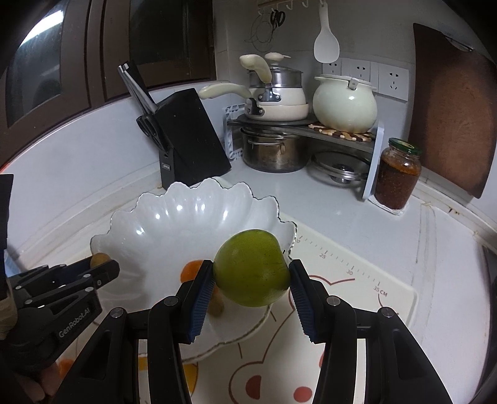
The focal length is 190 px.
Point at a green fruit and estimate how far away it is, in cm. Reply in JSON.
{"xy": [251, 269], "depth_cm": 9.4}
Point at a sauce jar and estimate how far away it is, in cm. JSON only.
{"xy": [399, 170], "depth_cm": 29.1}
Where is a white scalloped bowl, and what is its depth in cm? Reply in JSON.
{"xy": [183, 225], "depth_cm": 31.2}
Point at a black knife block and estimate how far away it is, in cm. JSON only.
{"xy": [194, 156], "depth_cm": 39.8}
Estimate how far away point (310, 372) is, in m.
0.141
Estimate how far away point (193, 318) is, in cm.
6.9
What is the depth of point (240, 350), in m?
0.169
